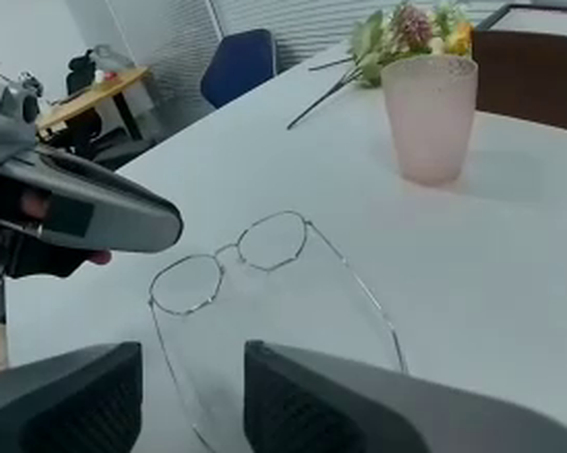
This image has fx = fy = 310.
Need depth of the lenses @ (276, 243) from the camera. (in centimeters) Answer: The camera is 27.1 centimeters from the lenses @ (276, 243).
Tell me how far into the scene the surface at (365, 352) sits, measured from the camera. (in centimeters) Answer: 18.6 centimeters.
Figure out whether the surface at (406, 284) or the surface at (79, 274) is nearer the camera. Answer: The surface at (406, 284) is closest.
